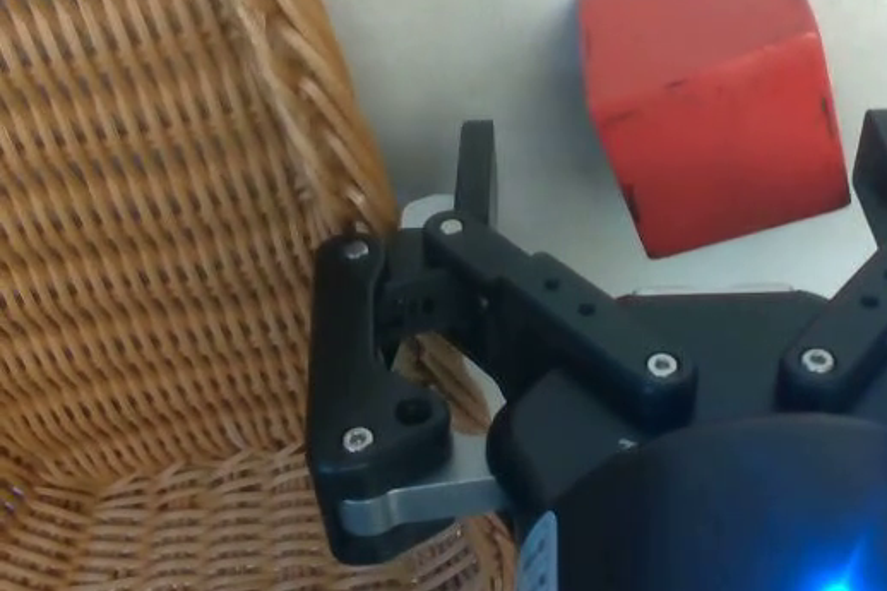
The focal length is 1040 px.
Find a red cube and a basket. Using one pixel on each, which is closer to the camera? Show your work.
Red cube: at (709, 98), depth ≈ 21.1 cm
Basket: at (189, 143), depth ≈ 26.1 cm
Compare the depths: 21.1 < 26.1
Answer: red cube
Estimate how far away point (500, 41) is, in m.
0.254
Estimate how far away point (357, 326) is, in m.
0.161
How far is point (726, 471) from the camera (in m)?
0.114
